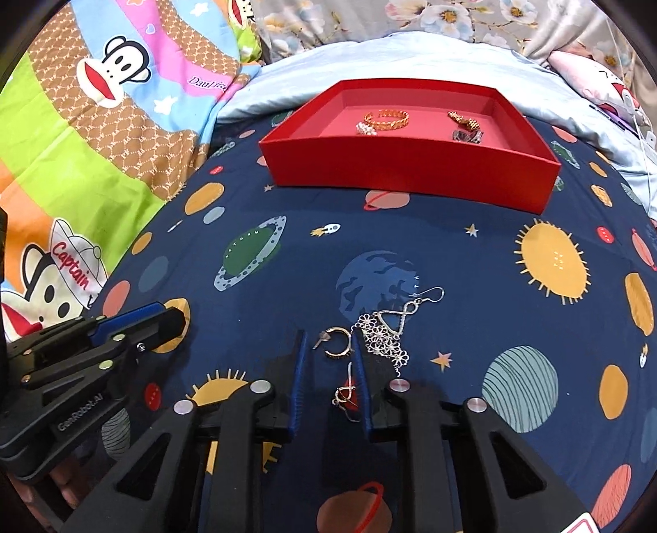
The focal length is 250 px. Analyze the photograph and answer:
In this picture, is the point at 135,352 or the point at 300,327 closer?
the point at 135,352

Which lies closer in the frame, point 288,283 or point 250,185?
point 288,283

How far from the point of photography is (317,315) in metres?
0.145

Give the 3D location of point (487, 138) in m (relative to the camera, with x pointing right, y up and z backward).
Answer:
(0.186, 0.163, -0.227)

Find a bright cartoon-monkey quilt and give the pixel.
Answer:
(82,135)

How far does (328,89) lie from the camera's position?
28.1 centimetres

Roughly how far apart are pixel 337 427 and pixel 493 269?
0.423ft

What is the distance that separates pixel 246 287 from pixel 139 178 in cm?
33.6

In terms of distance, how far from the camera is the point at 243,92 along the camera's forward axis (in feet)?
1.484

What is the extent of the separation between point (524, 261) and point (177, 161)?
1.641 ft

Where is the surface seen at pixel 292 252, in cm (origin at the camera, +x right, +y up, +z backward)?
(-2.7, 1.7, -17.8)

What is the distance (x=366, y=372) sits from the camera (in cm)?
8.8

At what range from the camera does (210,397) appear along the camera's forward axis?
126 mm

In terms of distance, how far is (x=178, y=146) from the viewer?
0.367m

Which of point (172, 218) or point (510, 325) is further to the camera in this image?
point (172, 218)

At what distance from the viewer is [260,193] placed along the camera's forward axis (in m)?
0.234

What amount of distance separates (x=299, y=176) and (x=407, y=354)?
169 millimetres

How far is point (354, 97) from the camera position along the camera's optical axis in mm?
325
